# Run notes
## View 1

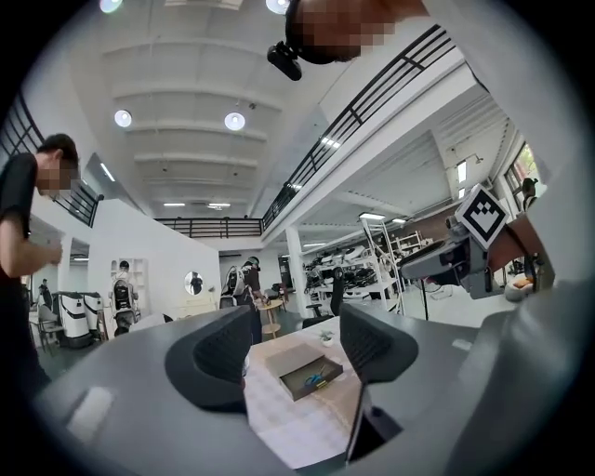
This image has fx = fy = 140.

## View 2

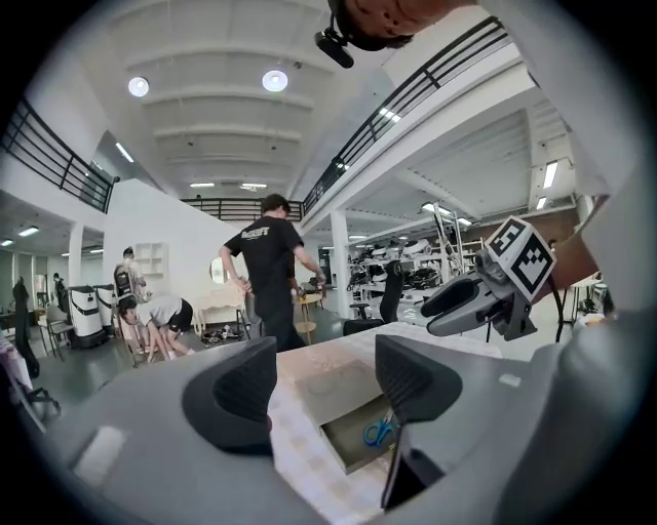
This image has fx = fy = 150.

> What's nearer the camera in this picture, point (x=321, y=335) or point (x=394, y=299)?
Point (x=394, y=299)
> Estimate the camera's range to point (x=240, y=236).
Around 3.5 ft
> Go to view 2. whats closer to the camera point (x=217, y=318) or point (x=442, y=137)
Point (x=442, y=137)
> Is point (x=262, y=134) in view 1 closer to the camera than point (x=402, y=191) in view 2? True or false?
False
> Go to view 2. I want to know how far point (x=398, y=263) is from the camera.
Around 4.9 ft
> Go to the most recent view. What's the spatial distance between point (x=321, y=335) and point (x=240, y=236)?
Around 6.9 ft
